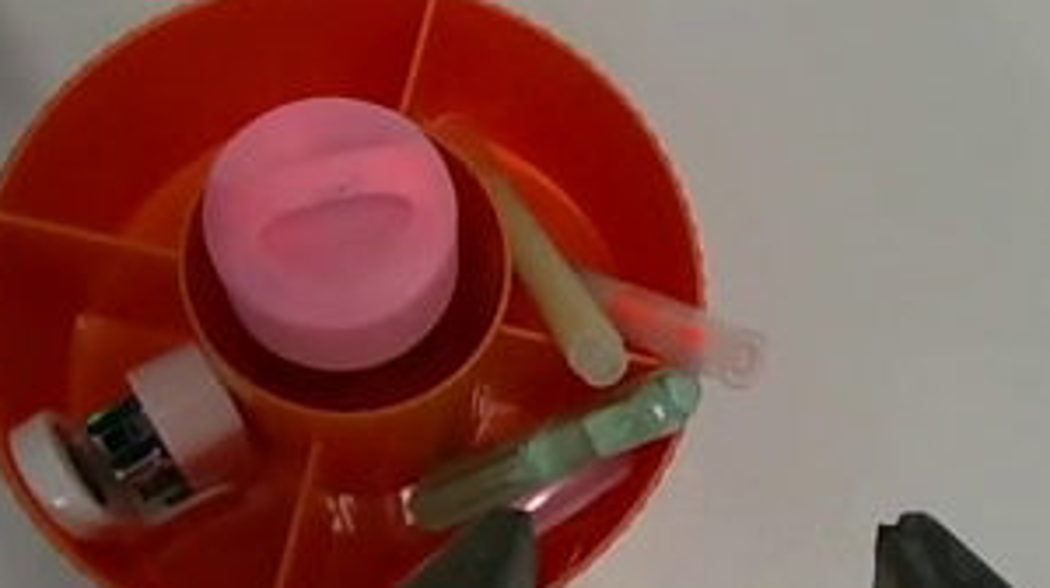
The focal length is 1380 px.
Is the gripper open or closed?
The gripper is open, with its two dark fingertips apart.
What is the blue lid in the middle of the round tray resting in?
It's pink, not blue, and it sits in the tray's round center compartment.
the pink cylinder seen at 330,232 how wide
4.1 cm
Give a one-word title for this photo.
Organizer
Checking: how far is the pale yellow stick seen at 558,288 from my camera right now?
28.8 cm
